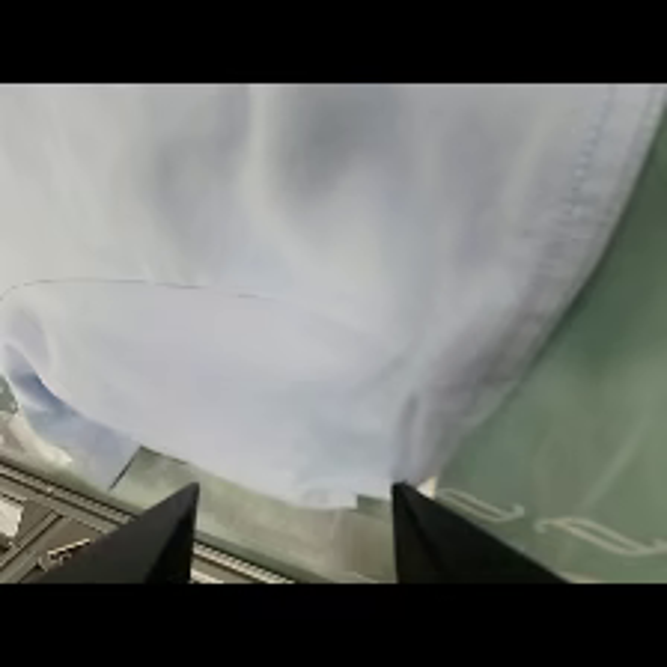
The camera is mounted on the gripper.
Point (162, 168) is more remote from the camera than point (626, 352) by 3.5 cm.
The distance of point (84, 221) from point (180, 504) is about 8.4 cm.
The distance between the camera and point (448, 308) comes out to 13.9 cm.
